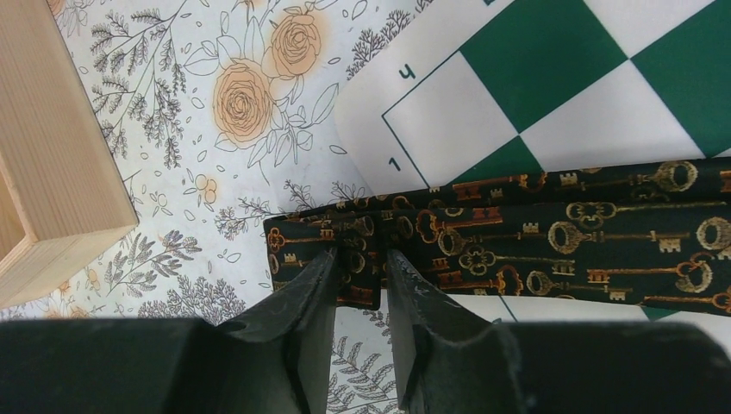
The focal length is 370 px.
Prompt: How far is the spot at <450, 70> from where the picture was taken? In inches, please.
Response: The depth is 5.3 inches.

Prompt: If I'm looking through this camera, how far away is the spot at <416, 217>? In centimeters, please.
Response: Approximately 13.7 centimeters.

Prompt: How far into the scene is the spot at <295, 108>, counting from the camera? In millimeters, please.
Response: The depth is 168 millimeters.

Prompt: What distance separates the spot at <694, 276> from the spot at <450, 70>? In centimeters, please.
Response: ~9.8 centimeters

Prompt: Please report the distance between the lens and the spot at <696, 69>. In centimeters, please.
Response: Maybe 10.4 centimeters.

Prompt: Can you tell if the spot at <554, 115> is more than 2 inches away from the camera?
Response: Yep.

